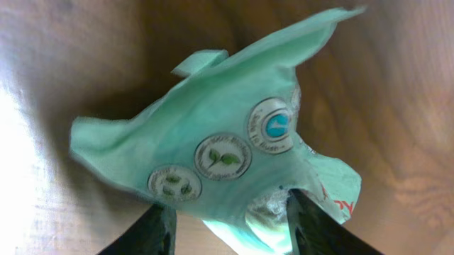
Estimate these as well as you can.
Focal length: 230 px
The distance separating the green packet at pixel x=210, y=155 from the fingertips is 33 millimeters.
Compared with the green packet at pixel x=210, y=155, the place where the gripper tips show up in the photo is lower.
